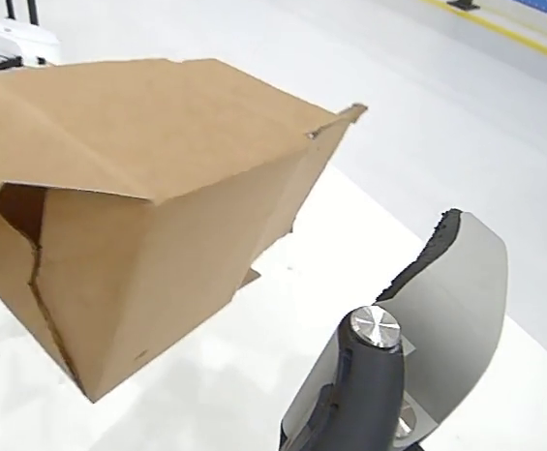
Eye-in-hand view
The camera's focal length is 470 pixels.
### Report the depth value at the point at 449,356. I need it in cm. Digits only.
8.9

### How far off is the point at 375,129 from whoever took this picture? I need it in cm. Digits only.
181.7

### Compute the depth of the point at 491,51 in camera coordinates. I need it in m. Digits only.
2.442

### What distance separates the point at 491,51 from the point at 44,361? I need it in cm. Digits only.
259.8

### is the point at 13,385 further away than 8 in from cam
yes

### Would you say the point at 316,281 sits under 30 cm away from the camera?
no

